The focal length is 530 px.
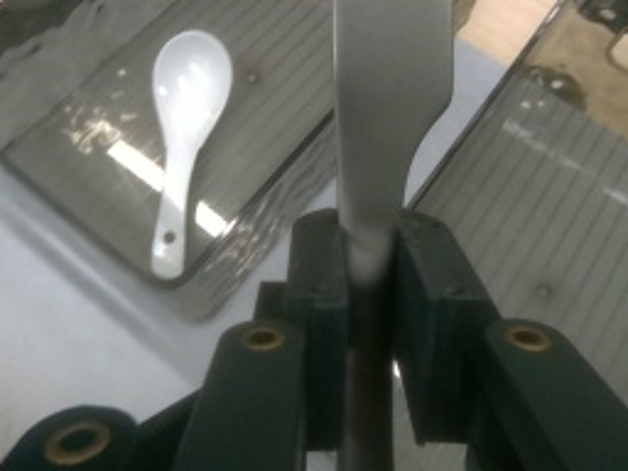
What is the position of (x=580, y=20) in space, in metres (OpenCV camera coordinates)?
(0.144, -0.117, 0.283)

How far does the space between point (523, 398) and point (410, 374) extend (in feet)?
0.084

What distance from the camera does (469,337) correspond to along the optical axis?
0.076 metres

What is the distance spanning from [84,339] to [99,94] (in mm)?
138

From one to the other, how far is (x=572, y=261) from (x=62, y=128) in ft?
0.938

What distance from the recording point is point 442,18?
0.090 m

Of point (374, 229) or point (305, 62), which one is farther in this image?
point (305, 62)

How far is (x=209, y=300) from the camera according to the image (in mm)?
260

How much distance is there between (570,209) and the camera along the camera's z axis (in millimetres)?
292

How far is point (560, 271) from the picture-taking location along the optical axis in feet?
0.919

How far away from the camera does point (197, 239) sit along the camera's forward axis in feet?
0.891

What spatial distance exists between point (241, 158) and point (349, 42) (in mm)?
206

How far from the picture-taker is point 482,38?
328 mm

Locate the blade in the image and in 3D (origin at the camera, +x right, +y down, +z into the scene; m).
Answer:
[388,69], at (0.013, -0.029, 0.092)

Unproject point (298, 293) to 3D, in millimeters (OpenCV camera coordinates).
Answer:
(-2, 8, 78)

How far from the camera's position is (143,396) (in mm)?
250

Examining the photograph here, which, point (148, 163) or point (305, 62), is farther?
point (305, 62)

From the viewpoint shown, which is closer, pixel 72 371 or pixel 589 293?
pixel 72 371
